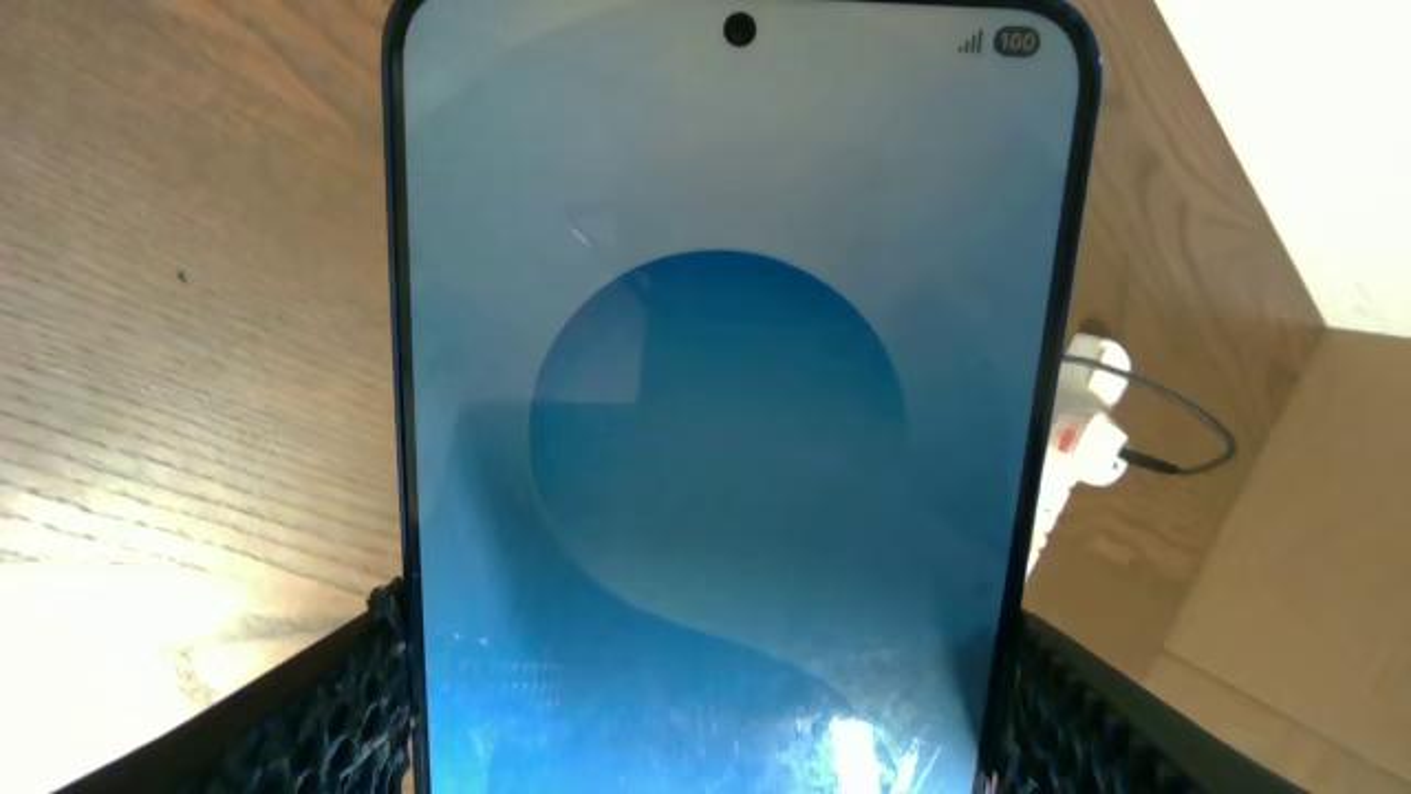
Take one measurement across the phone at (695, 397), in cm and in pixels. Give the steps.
True size ≈ 7.4 cm
Opposite edges: (397, 397), (1050, 397)
Size in the image = 1050 - 397 = 653 px
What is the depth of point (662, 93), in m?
0.072
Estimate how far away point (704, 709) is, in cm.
8.8
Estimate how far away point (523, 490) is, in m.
0.083
